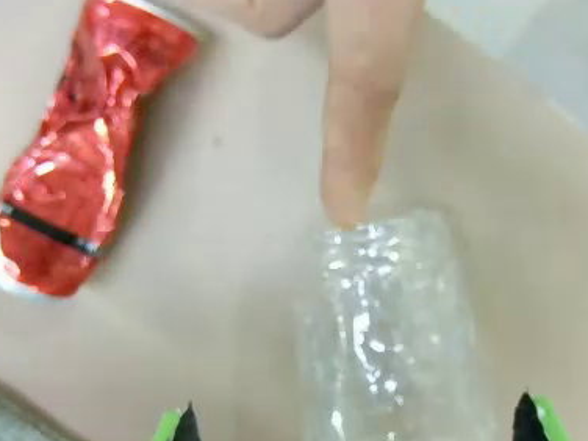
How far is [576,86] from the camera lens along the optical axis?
1.055 meters

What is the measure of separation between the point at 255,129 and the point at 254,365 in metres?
0.104

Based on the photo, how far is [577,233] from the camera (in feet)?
0.762

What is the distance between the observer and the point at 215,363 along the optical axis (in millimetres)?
253

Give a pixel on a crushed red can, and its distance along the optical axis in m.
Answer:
(71, 186), 0.207 m

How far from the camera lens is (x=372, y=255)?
0.241 m

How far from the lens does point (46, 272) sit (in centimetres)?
21.2

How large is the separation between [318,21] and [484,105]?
0.253 ft

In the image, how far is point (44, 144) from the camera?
0.681 ft

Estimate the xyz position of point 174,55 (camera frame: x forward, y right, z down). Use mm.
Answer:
(202, -44, -60)

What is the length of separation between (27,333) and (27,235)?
7.7 cm

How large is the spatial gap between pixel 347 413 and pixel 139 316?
10.5 cm

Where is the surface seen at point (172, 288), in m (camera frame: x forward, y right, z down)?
(0.250, -0.054, 0.030)

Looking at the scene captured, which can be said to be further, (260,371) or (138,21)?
(260,371)

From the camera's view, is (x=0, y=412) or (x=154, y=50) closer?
(x=154, y=50)

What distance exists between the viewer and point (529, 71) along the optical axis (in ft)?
3.483

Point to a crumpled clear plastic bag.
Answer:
(390, 374)

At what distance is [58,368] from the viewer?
0.856 ft
